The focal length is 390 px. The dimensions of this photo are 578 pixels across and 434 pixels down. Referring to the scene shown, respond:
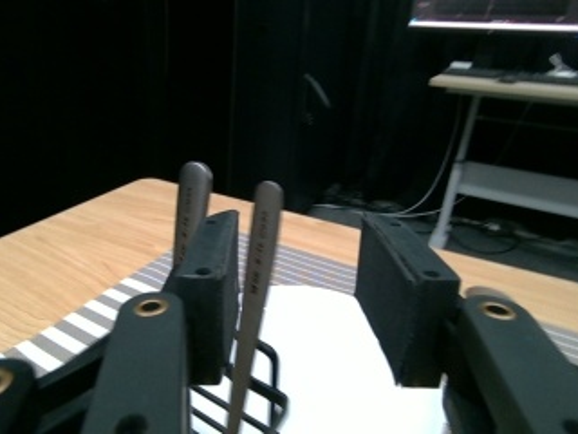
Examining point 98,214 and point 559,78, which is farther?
point 559,78

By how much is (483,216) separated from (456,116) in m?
0.522

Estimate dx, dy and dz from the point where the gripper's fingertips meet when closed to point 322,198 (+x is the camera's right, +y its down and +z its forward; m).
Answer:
(0.171, -0.107, 1.978)

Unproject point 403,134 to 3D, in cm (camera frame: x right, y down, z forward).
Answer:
(55.8, -40.3, 195.9)

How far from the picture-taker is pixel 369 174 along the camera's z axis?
6.942ft

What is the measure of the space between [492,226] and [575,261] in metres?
0.342

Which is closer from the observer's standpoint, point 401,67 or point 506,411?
point 506,411

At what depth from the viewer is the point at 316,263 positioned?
1.514ft

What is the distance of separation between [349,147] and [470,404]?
212.8cm

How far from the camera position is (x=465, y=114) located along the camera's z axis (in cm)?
178.7

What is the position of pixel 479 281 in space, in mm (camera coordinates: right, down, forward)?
(210, 71, 448)

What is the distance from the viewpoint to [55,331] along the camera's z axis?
1.092ft

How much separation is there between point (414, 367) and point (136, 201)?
1.864ft

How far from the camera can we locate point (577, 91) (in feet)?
3.905

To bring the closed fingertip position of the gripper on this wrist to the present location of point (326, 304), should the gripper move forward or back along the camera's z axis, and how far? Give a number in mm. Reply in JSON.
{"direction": "forward", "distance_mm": 261}

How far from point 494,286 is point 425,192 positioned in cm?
163.1

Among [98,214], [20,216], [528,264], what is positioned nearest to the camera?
[98,214]

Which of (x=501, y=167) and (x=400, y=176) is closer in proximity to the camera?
(x=501, y=167)

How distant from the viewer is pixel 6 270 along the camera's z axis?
408mm

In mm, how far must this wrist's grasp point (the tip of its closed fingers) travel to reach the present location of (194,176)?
43

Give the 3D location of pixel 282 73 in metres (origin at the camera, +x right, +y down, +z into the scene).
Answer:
(-0.026, -0.537, 1.467)

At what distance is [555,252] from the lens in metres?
1.764

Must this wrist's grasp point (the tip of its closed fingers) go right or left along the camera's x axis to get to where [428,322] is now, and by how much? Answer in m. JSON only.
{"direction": "right", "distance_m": 0.024}

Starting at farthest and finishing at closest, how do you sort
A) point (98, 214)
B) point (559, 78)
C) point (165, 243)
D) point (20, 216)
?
1. point (559, 78)
2. point (20, 216)
3. point (98, 214)
4. point (165, 243)

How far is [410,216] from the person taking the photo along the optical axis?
1.991 meters

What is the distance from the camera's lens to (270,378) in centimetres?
29.7

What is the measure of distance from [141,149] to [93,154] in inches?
7.31
